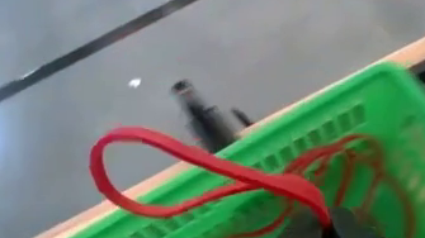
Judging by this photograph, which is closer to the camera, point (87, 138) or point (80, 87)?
point (87, 138)

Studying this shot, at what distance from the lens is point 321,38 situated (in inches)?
52.69

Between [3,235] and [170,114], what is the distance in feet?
2.114

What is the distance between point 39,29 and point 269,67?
42.00 inches

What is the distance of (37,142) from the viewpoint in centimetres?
155.2

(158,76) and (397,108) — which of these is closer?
(397,108)

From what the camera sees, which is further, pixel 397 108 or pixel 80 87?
pixel 80 87

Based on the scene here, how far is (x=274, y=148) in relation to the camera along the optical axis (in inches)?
6.31

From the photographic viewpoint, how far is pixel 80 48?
1.739 meters

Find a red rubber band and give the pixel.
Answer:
(183, 181)

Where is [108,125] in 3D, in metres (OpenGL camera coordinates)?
(-0.340, -0.027, -1.471)

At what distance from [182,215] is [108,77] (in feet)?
4.852

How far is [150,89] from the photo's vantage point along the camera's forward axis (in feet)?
4.890

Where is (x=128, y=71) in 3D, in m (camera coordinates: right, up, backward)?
(-0.290, 0.167, -1.576)

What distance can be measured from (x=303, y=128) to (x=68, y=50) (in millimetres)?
1730

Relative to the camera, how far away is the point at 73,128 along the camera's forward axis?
152.4 cm

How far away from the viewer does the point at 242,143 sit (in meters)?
0.157

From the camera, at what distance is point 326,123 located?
15.9cm
